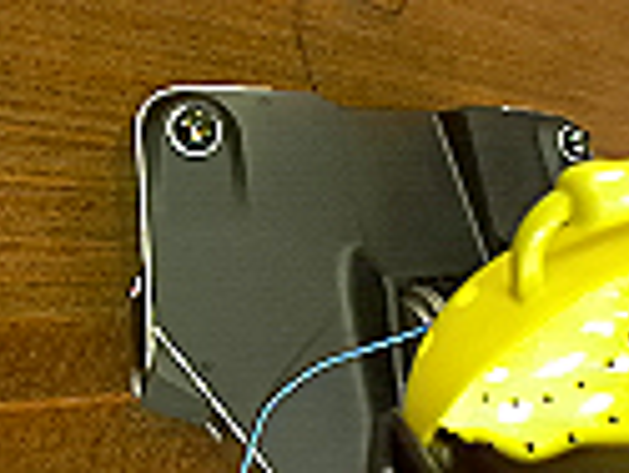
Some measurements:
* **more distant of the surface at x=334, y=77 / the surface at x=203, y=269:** The surface at x=334, y=77.
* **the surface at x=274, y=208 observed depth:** 48.6 centimeters.
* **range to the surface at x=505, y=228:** 59.2 centimeters.
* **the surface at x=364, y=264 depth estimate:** 48.2 centimeters.
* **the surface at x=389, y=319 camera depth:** 44.7 centimeters.
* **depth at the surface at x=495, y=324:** 14.2 centimeters.
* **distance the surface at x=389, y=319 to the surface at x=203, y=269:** 18.9 centimeters.
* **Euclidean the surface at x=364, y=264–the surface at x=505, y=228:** 23.0 centimeters.
